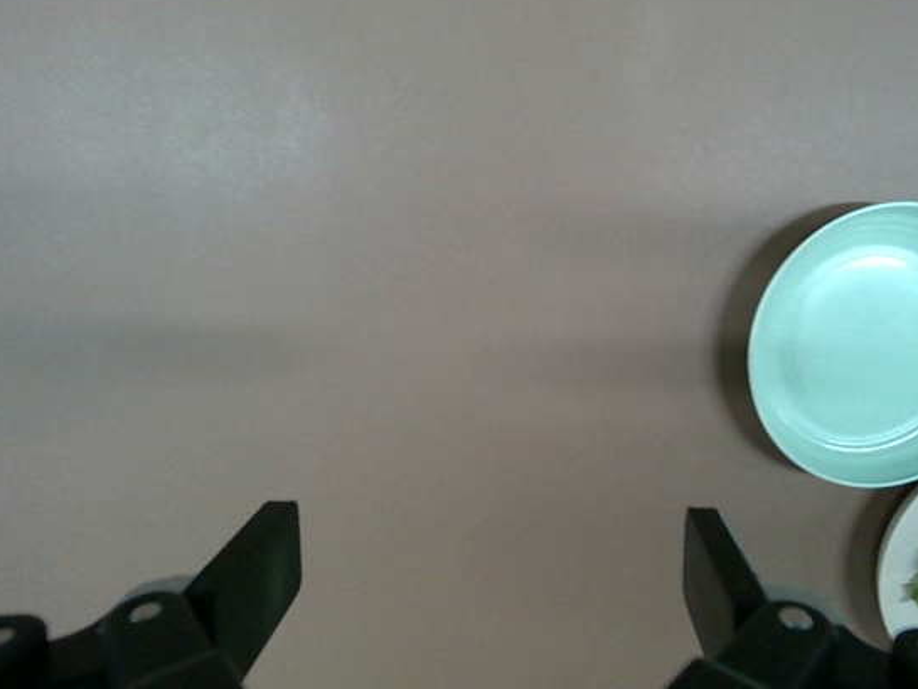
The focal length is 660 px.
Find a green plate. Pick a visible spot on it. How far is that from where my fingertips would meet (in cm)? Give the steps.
Where the fingertips would meet: pixel (493, 538), depth ~ 16.4 cm
Green plate: pixel (890, 327), depth ~ 45.5 cm
Forward = object depth - fingertip depth = 45.5 - 16.4 = 29.1 cm
Right of the fingertips ~ 26.0 cm
Down from the fingertips ~ -3.7 cm
Total distance = sqrt(forward**2 + right**2 + down**2) = sqrt(29.1**2 + 26.0**2 + (-3.7)**2) = 39.2 cm
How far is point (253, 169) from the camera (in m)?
0.405
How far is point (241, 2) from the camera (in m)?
0.388
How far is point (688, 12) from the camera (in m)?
0.412
